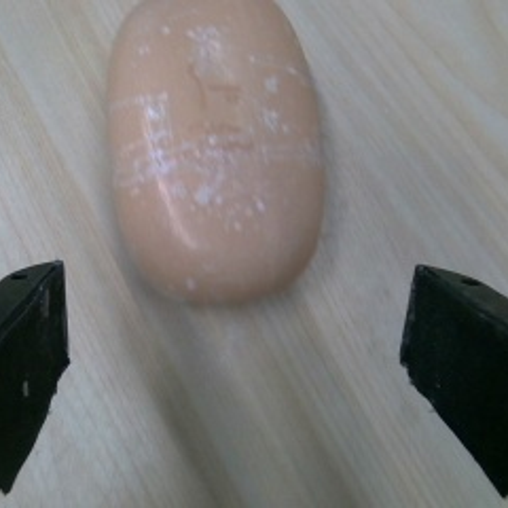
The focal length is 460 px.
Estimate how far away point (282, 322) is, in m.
0.136
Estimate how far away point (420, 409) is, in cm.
13.2
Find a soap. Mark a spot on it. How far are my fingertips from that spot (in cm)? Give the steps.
Where the fingertips would meet: at (226, 280), depth ≈ 11.2 cm
Soap: at (214, 123), depth ≈ 11.7 cm
Forward = object depth - fingertip depth = 11.7 - 11.2 = 0.5 cm
Right of the fingertips ≈ -0.2 cm
Down from the fingertips ≈ -3.9 cm
Distance = √(forward² + right² + down²) = √(0.5² + (-0.2)² + (-3.9)²) = 3.9 cm
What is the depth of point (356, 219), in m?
0.140
